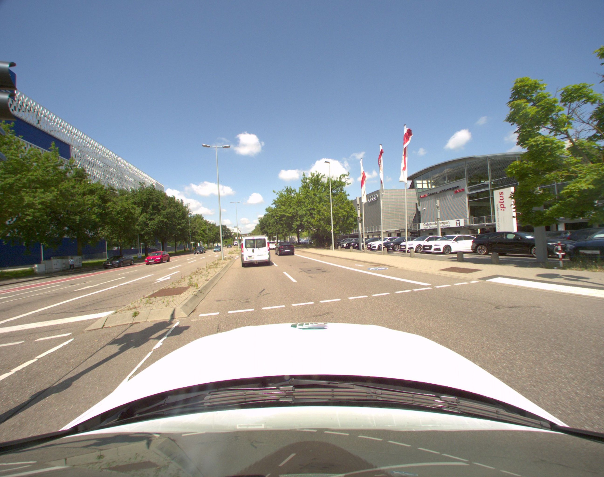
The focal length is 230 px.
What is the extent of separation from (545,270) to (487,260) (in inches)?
132

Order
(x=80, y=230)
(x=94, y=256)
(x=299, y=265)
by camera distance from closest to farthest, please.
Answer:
(x=299, y=265)
(x=80, y=230)
(x=94, y=256)

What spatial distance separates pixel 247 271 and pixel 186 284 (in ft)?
14.5

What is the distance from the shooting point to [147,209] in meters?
49.3

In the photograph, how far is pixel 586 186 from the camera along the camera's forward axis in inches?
249

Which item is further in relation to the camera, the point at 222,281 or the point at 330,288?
the point at 222,281

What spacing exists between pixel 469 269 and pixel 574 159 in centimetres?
497

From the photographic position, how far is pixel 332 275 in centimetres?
976

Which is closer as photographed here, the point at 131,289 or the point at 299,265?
the point at 131,289

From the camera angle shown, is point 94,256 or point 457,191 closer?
point 457,191

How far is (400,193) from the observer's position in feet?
171

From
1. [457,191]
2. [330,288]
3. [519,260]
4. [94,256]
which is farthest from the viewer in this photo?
[94,256]

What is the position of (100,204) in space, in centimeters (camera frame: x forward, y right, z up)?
(2989, -2725, 426)

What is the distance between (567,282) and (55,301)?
16.0m

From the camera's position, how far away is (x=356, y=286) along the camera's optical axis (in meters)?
7.16

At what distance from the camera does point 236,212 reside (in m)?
48.7

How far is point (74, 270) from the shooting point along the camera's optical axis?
88.5 feet

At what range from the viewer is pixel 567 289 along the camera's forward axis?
17.9 ft

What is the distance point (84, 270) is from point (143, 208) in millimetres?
25582

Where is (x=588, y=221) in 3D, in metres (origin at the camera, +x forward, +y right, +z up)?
(7.03, 8.78, 0.48)

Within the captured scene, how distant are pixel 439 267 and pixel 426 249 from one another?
23.8ft

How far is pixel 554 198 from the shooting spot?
7921mm

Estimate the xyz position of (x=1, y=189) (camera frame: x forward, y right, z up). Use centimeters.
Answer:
(1694, -2286, 356)
